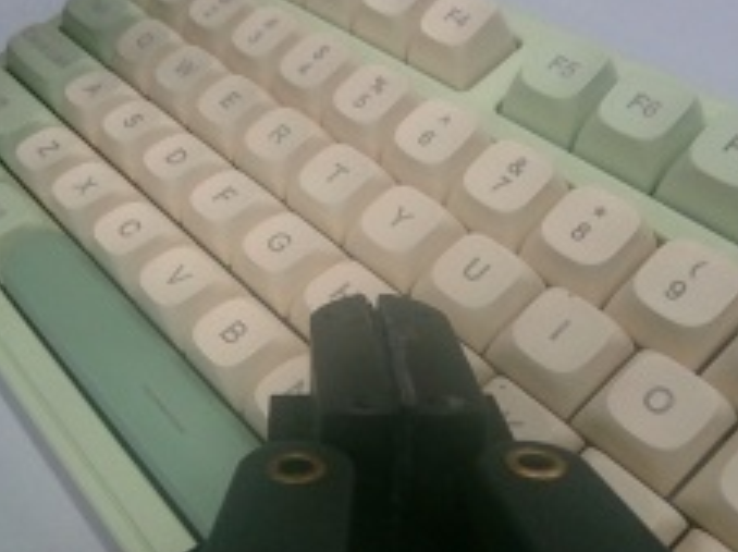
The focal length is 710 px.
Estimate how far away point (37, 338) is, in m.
0.146
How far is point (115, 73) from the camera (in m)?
0.186
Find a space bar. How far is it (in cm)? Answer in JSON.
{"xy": [187, 436], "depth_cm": 12.2}
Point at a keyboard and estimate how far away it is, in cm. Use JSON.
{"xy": [243, 145], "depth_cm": 15.6}
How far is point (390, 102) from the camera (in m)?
0.148
